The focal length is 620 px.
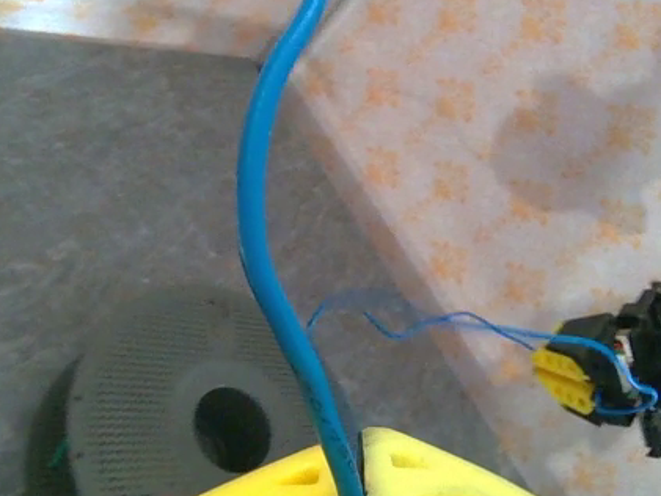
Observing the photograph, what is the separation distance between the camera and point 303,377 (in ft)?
0.234

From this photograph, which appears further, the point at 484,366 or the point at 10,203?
the point at 484,366

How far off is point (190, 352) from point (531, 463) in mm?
487

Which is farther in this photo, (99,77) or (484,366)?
(484,366)

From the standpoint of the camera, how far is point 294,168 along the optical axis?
0.696 metres

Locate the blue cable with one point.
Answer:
(253, 175)

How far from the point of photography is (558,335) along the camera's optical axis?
463 mm

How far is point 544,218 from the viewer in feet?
2.148

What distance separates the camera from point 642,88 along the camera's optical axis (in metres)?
0.574

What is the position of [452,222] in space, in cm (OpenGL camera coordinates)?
(14.4, 3.0, -71.7)

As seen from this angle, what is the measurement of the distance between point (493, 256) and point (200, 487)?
452 millimetres

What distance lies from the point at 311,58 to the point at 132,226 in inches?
15.23

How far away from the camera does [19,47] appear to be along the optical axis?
1.752 feet

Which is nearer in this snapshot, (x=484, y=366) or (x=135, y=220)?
(x=135, y=220)

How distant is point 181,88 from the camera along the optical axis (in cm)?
64.6

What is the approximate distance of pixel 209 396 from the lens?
394mm

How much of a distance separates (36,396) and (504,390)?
51.2 centimetres

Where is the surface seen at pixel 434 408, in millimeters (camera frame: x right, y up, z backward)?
(105, -162, -619)
